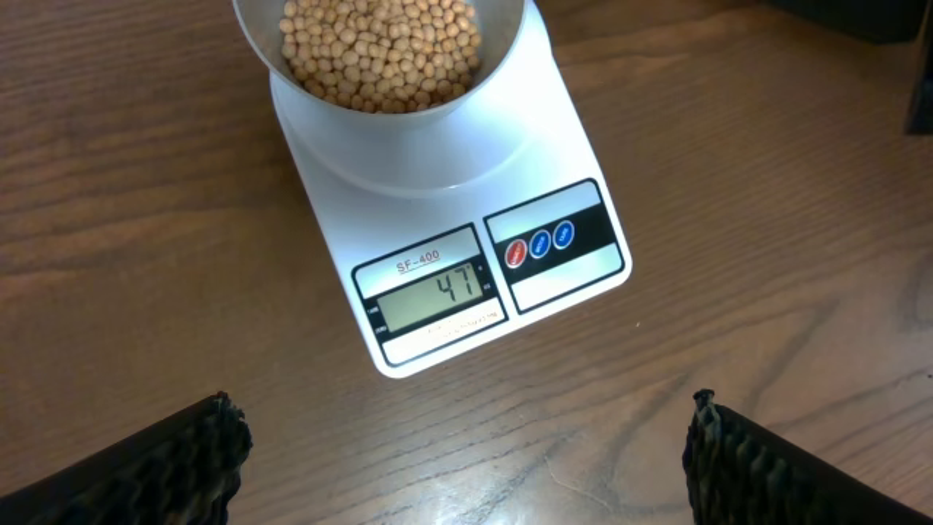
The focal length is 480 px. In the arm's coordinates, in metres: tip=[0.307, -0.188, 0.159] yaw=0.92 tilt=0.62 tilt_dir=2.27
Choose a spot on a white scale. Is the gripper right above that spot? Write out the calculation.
White scale: pixel (461, 201)
Spot straight below the gripper: (422, 371)
Offset right in the picture ≈ 0.017 m
Offset up in the picture ≈ 0.088 m
Picture right, in the arm's axes = (cos(yaw), sin(yaw)) = (cos(0.92), sin(0.92)) = (0.606, 0.796)
Picture up, in the arm's axes = (-sin(yaw), cos(yaw)) = (-0.796, 0.606)
Move = offset right · picture right + offset up · picture up = 0.017 · (0.606, 0.796) + 0.088 · (-0.796, 0.606) = (-0.060, 0.067) m
New position = tip + move = (0.307, -0.188) + (-0.060, 0.067) = (0.247, -0.121) m
Length of the move = √((-0.060)² + 0.067²) = 0.090 m
Lined up (within 0.02 m)? 0.090 ≥ 0.02, so no
